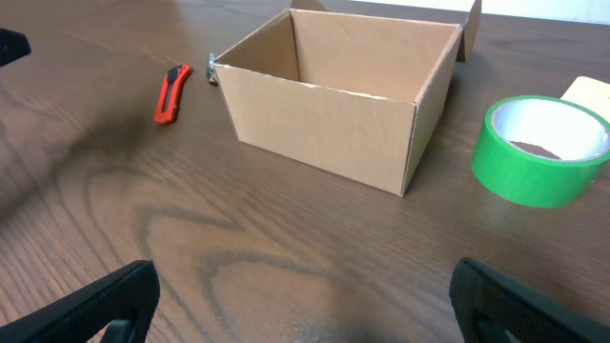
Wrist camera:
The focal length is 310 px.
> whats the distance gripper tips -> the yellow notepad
about 38.9 centimetres
